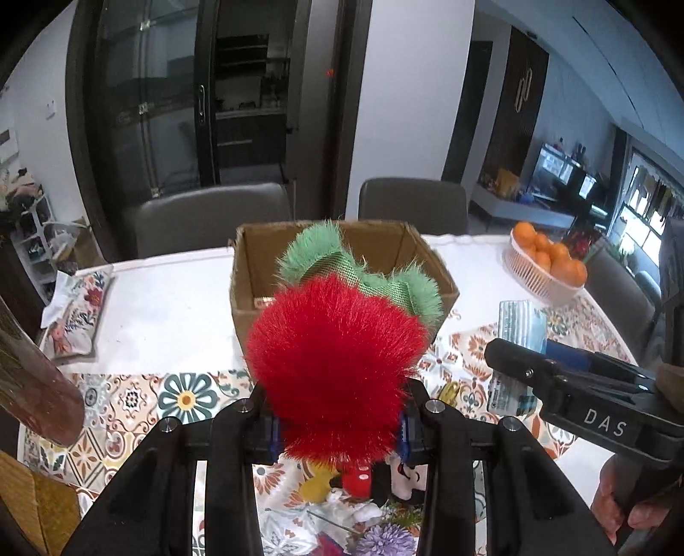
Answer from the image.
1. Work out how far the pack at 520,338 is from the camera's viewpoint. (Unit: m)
Approximately 0.131m
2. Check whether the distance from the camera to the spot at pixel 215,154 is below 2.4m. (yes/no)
Yes
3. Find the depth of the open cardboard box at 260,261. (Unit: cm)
Approximately 35.5cm
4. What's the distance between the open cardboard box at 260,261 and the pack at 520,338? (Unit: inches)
Approximately 12.7in
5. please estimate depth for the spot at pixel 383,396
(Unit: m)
Approximately 0.083m
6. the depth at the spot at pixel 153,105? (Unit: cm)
Approximately 82.1cm
